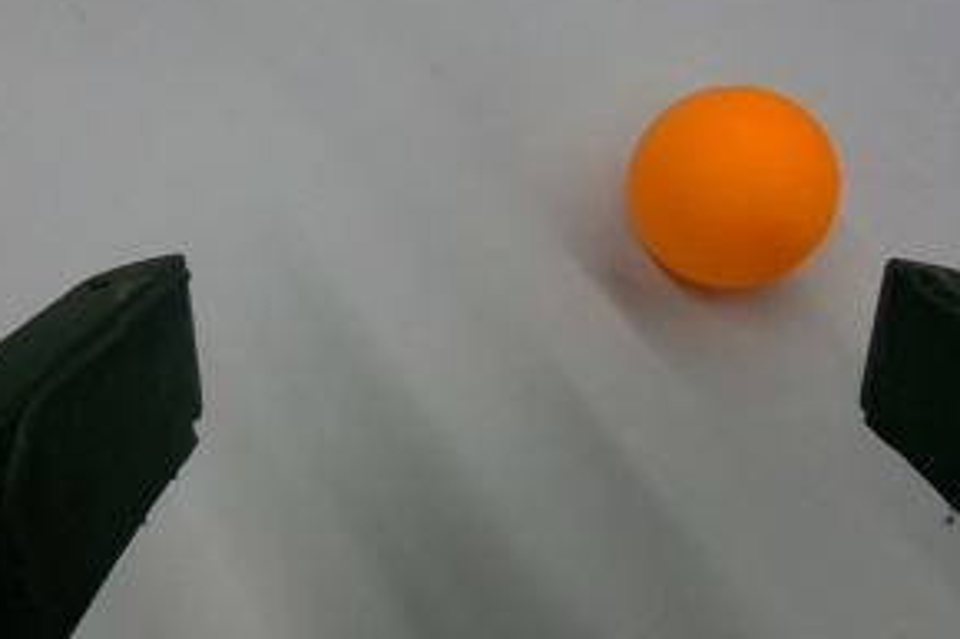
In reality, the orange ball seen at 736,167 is 37 mm wide.
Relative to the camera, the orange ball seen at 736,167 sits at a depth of 126 mm.
